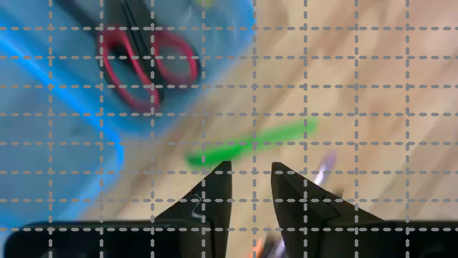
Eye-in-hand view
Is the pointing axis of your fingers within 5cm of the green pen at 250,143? Yes.
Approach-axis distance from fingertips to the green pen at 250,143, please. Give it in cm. The green pen at 250,143: 12.3cm.
